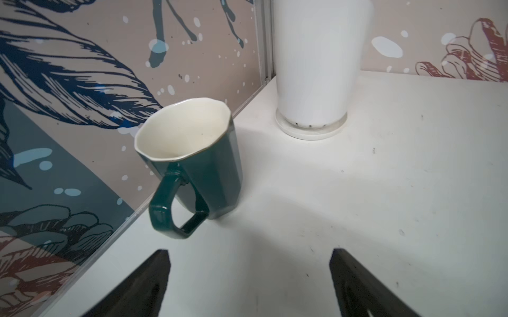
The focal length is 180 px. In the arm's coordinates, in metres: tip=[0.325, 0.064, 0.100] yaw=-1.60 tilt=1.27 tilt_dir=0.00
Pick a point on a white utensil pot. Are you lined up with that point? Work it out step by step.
White utensil pot: pixel (312, 69)
Spot straight below the gripper: (263, 293)
Error right in the picture ≈ 0.077 m
Error up in the picture ≈ 0.191 m
Picture right, in the arm's axes = (cos(yaw), sin(yaw)) = (cos(-1.60), sin(-1.60)) = (-0.029, -1.000)
Picture up, in the arm's axes = (-sin(yaw), cos(yaw)) = (1.000, -0.029)
Move = error right × picture right + error up × picture up = 0.077 × (-0.029, -1.000) + 0.191 × (1.000, -0.029) = (0.189, -0.083) m
Target = tip + move = (0.325, 0.064) + (0.189, -0.083) = (0.514, -0.019) m
Distance to move = √(0.189² + (-0.083)²) = 0.206 m
Lined up (within 0.02 m)? 0.206 ≥ 0.02, so no
